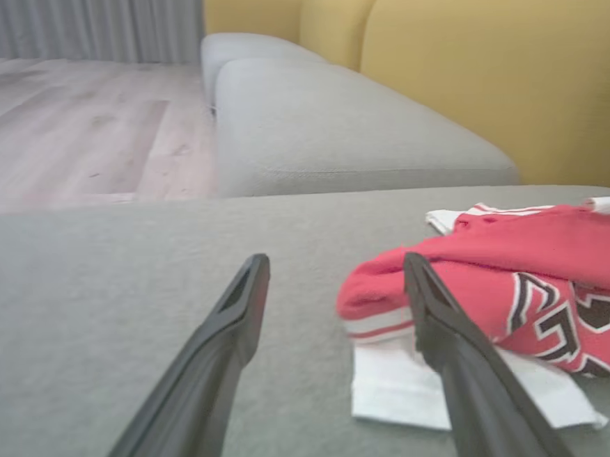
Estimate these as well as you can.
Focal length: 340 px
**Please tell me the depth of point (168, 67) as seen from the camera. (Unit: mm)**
2976

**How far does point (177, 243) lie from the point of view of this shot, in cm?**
26.7

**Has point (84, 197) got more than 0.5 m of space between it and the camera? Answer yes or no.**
Yes

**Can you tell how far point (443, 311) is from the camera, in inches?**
3.2

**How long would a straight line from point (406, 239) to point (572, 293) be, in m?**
0.131

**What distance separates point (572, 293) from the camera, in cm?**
16.5

